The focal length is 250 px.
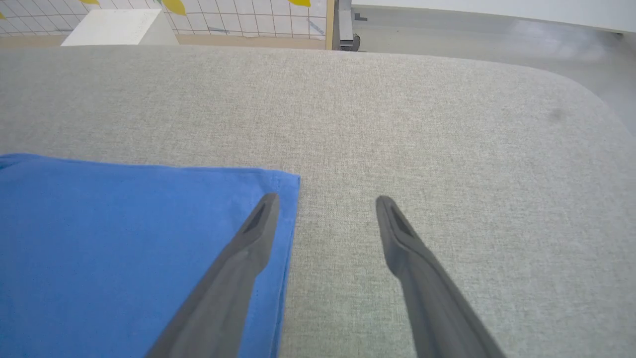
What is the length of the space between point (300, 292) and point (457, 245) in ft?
0.326

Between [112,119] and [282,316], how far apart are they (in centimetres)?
20.3

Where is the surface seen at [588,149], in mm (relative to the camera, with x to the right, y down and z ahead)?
(228, -24, 199)

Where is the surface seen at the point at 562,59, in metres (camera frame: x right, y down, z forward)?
(0.815, -0.399, 0.788)

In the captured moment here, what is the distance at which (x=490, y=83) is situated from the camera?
0.235m

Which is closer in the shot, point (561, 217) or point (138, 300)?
point (138, 300)

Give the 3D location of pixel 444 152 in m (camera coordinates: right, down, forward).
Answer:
(0.095, -0.019, 0.186)

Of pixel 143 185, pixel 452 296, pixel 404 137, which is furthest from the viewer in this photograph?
pixel 404 137

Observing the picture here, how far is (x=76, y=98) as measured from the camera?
206 millimetres

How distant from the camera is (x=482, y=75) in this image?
243 mm

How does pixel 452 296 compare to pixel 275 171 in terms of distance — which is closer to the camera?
pixel 452 296

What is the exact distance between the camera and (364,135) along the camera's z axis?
19.1cm

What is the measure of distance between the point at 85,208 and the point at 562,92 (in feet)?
1.378

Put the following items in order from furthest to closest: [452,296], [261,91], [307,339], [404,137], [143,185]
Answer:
1. [261,91]
2. [404,137]
3. [143,185]
4. [307,339]
5. [452,296]

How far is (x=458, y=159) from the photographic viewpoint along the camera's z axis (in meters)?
0.183

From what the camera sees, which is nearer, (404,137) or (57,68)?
(404,137)

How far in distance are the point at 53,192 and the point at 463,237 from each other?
27.1cm

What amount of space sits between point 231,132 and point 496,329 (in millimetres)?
211

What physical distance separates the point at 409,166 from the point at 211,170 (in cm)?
14.0

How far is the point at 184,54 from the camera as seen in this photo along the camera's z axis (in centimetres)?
24.6

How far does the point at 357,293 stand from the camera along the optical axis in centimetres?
13.6

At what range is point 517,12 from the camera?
30.84 inches

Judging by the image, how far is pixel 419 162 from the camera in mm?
180
